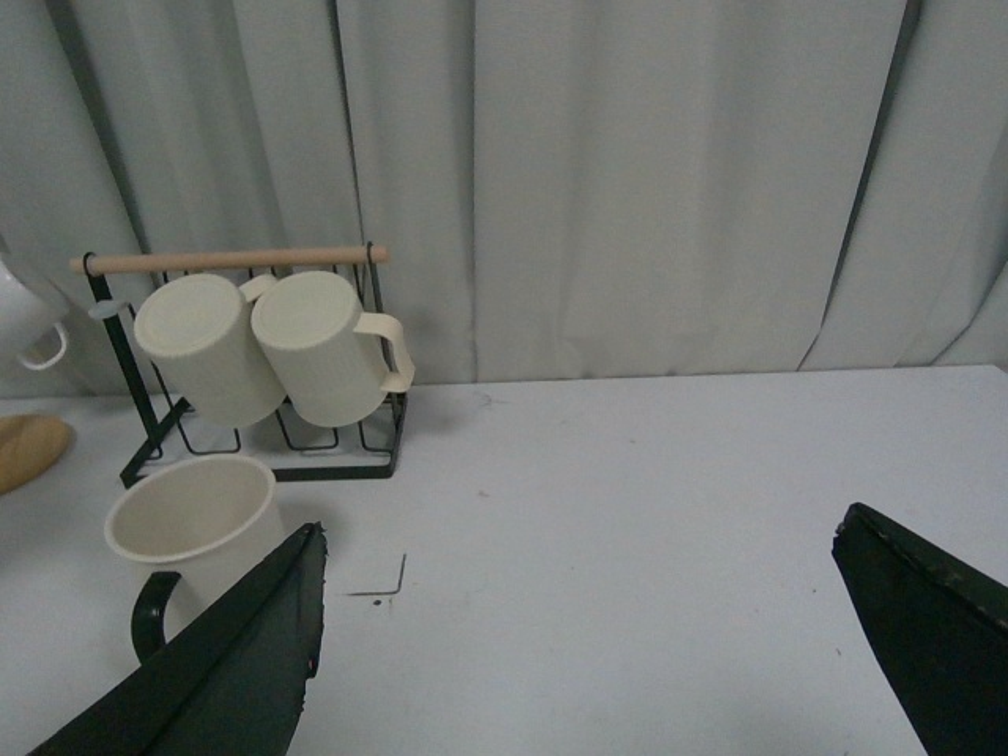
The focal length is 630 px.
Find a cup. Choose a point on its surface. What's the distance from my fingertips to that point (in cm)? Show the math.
Where the fingertips would meet: at (554, 526), depth ≈ 10.0 cm
Cup: at (317, 334), depth ≈ 41.8 cm
Forward = object depth - fingertip depth = 41.8 - 10.0 = 31.8 cm
Right of the fingertips ≈ -13.3 cm
Down from the fingertips ≈ -5.7 cm
Total distance = sqrt(forward^2 + right^2 + down^2) = sqrt(31.8^2 + (-13.3)^2 + (-5.7)^2) = 34.9 cm
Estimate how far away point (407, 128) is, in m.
0.48
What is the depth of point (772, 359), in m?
0.64
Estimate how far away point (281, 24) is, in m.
0.43
